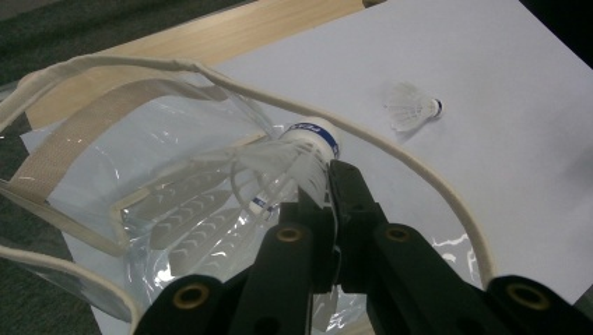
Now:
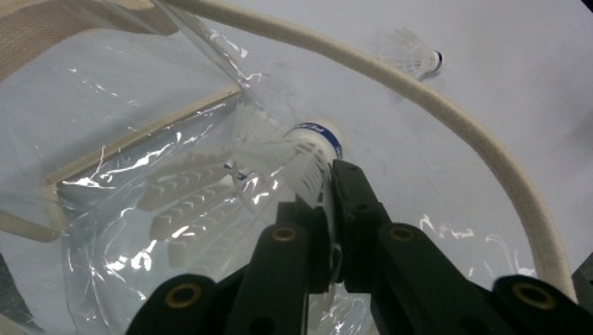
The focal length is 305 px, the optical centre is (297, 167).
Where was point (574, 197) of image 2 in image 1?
[572, 230]
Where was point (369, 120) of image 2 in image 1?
[378, 159]
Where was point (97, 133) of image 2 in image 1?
[153, 169]
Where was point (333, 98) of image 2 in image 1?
[346, 140]
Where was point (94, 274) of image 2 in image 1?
[147, 286]
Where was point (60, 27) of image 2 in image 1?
[146, 97]
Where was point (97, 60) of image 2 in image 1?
[155, 111]
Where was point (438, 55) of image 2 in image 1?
[438, 103]
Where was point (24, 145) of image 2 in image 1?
[99, 179]
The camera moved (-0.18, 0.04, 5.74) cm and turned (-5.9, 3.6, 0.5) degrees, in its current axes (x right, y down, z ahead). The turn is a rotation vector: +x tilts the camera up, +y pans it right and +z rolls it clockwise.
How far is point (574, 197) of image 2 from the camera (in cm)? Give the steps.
In image 1: (572, 230)
Lens distortion: small
With the camera's turn undone = (572, 230) rotated by (5.9, -3.6, -0.5) degrees = (536, 193)
Parallax in x = 536 − 574 = -38 px
Pixels from centre = 536 − 297 = 239 px
Depth = (focal length × move right − pixels from centre × move ahead) / parallax = (305 × (-0.18) − 239 × 5.74) / (-38) = (-54.9 − 1371.86) / (-38) = -1426.76 / (-38) = 37.5 cm
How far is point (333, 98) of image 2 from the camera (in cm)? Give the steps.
In image 1: (346, 140)
Lens distortion: small
With the camera's turn undone = (346, 140) rotated by (5.9, -3.6, -0.5) degrees = (327, 108)
Parallax in y = 108 − 98 = 10 px
Pixels from centre = 108 − 167 = -59 px
Depth = (focal length × move down − pixels from centre × move ahead) / parallax = (305 × 0.04 − (-59) × 5.74) / 10 = (12.2 − (-338.66)) / 10 = 350.86 / 10 = 35.1 cm
